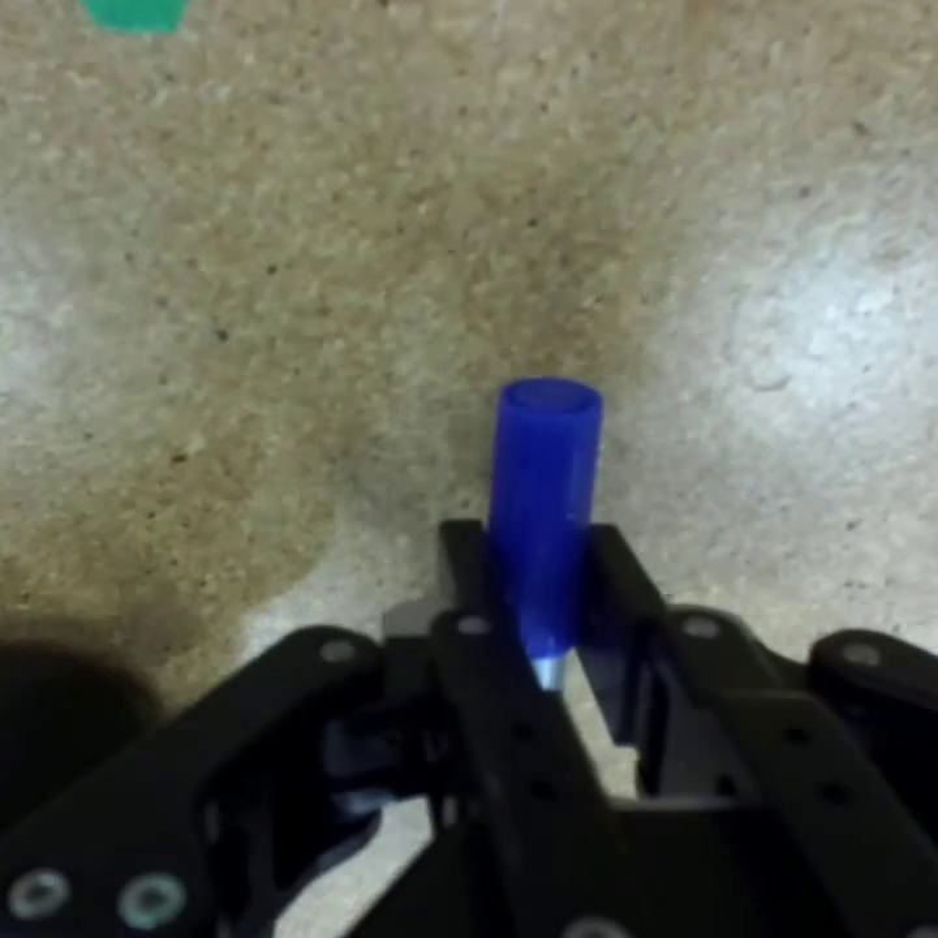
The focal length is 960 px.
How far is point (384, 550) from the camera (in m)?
0.191
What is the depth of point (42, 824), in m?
0.090
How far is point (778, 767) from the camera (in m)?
0.093
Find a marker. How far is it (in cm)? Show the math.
Position in the image: (547, 438)
Opposite edges: (488, 527), (586, 537)
Span in pixels = √((586 − 488)² + (537 − 527)²) = 99 px
Physical span ≈ 1.6 cm
Distance from the camera = focal length × physical span / span in pixels = 960 × 1.6 / 99 = 15.5 cm
